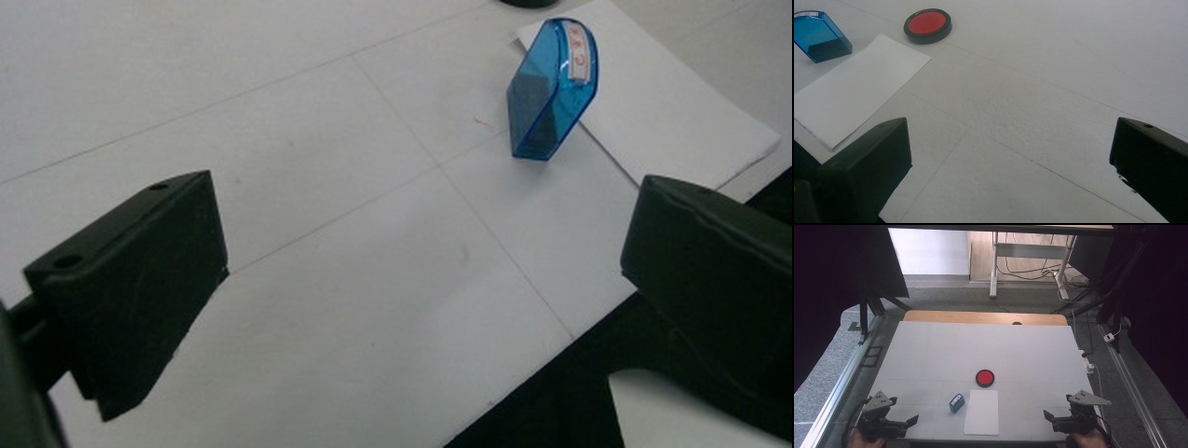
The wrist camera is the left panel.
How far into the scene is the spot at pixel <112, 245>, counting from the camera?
6.0cm
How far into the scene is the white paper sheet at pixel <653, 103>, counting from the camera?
25.5cm
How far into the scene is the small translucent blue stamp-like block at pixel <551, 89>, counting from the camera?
18.4cm
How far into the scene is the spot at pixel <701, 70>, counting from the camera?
27.6cm
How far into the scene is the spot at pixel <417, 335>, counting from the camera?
17.4cm
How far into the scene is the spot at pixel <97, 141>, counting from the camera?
19.5cm
